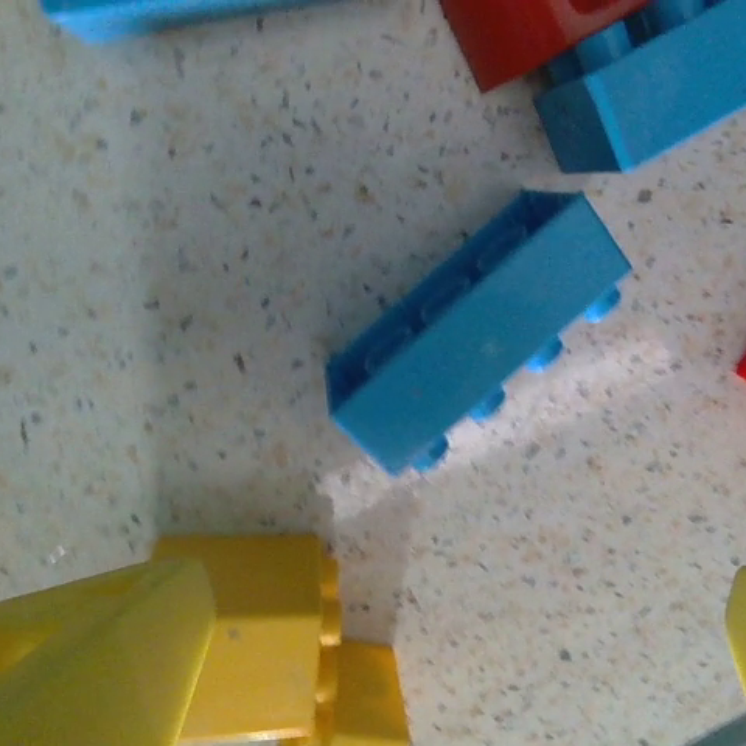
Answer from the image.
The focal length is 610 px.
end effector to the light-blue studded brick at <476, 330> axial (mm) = 39
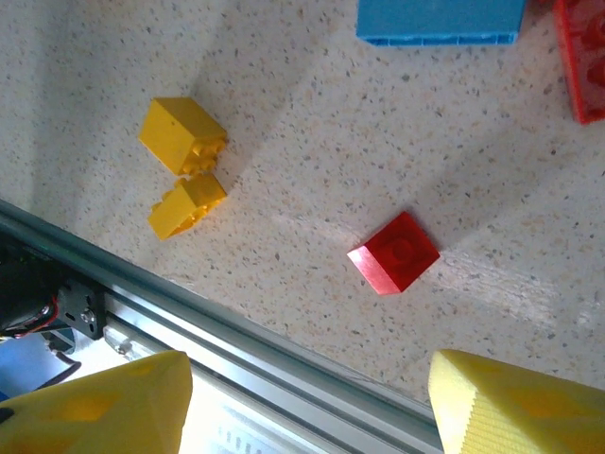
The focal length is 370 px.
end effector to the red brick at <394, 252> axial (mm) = 102
